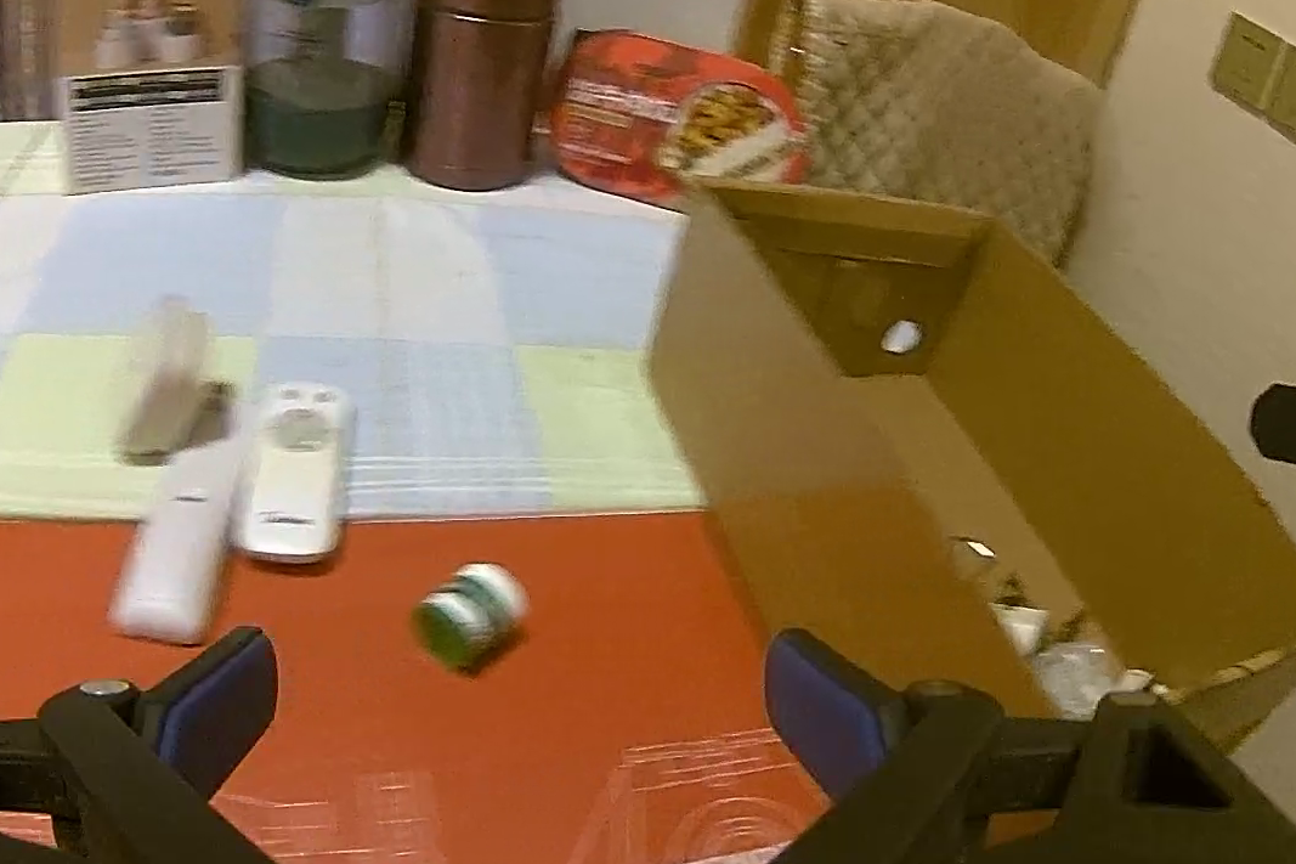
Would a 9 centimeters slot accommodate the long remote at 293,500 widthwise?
yes

